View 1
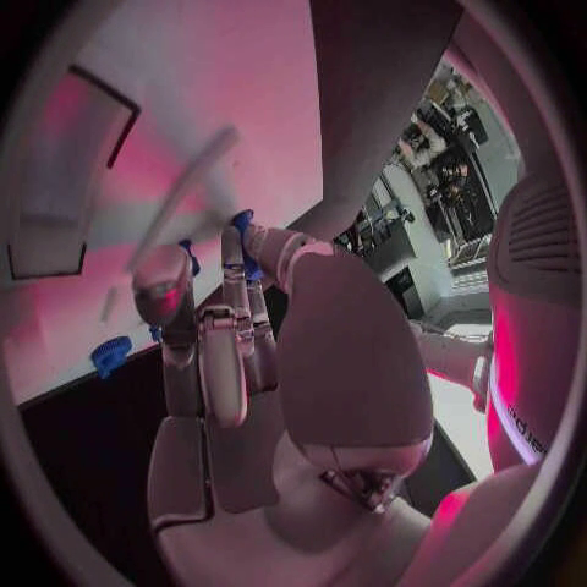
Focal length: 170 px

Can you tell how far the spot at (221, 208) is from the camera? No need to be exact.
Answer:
about 104 mm
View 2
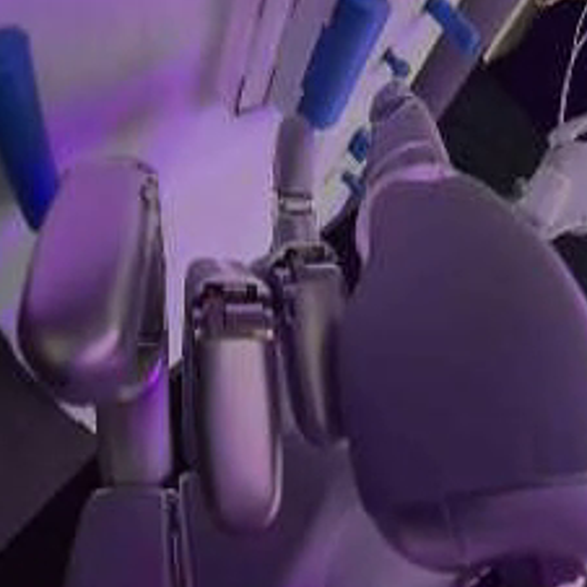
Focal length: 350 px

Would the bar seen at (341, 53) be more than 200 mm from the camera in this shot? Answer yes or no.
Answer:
no
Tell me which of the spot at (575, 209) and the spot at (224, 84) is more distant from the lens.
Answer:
the spot at (575, 209)
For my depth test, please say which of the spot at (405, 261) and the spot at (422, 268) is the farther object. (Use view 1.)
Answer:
the spot at (422, 268)
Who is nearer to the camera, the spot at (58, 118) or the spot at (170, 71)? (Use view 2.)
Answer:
the spot at (58, 118)
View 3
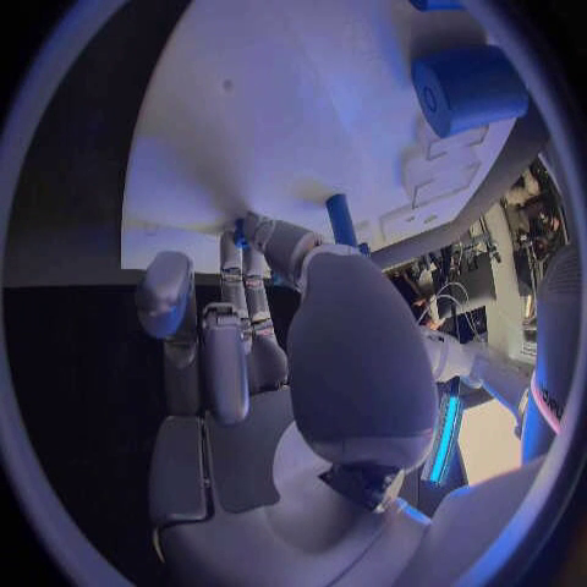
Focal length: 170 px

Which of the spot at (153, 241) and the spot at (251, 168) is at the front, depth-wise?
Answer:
the spot at (251, 168)
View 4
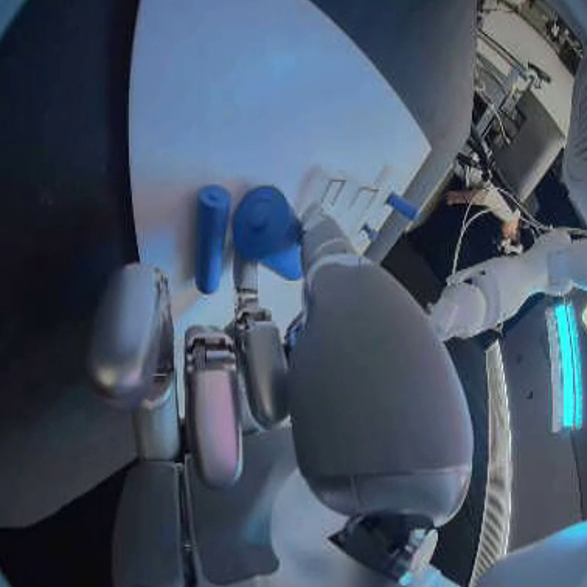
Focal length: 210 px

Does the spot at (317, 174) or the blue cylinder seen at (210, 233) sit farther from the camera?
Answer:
the spot at (317, 174)
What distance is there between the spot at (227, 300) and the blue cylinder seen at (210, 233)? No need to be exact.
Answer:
about 79 mm
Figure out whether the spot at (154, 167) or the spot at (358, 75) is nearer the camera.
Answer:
the spot at (154, 167)
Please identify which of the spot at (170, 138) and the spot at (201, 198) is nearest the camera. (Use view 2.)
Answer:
the spot at (170, 138)
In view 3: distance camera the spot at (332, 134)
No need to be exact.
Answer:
about 74 mm
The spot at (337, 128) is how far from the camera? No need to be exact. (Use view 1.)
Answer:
about 103 mm
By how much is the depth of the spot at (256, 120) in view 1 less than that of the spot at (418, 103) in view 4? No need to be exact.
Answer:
90 mm
